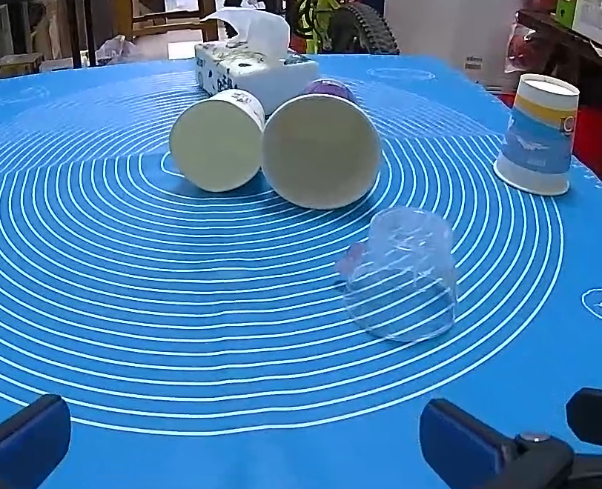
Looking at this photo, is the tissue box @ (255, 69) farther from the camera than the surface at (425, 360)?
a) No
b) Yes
b
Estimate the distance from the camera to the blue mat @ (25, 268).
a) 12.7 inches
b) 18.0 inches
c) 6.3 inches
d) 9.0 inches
a
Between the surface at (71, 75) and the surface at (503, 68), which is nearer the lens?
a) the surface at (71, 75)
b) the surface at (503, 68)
a
